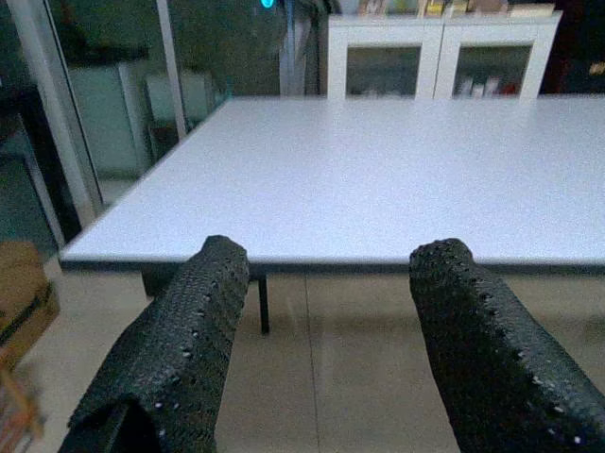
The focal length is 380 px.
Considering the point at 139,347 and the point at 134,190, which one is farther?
the point at 134,190

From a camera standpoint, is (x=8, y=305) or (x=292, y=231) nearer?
(x=292, y=231)

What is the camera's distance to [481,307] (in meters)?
0.072

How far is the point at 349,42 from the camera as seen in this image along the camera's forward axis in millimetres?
1174

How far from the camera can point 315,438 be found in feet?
2.824

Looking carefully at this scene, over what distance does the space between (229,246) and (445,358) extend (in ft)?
0.184

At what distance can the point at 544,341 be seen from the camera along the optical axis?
0.063m

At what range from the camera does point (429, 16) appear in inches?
45.19

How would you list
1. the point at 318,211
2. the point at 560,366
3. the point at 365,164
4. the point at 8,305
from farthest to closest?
the point at 8,305, the point at 365,164, the point at 318,211, the point at 560,366

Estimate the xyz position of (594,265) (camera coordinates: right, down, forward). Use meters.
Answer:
(0.243, 0.037, 0.318)

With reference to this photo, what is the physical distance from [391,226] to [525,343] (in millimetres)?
319

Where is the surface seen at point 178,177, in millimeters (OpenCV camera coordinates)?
(-163, -57, 503)

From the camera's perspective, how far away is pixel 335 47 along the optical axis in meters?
1.183

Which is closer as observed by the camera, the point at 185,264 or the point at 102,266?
the point at 185,264

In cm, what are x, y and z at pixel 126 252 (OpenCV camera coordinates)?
(-16.1, 2.9, 34.9)

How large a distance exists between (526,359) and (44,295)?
1.381m

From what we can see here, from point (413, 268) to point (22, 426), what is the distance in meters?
1.099

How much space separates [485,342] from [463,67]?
1.364m

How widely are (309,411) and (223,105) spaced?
29.70 inches

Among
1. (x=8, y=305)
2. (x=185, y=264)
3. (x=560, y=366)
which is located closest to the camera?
(x=560, y=366)

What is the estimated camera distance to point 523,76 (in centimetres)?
121.1

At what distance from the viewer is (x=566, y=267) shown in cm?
31.8

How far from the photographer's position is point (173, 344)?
0.061 metres
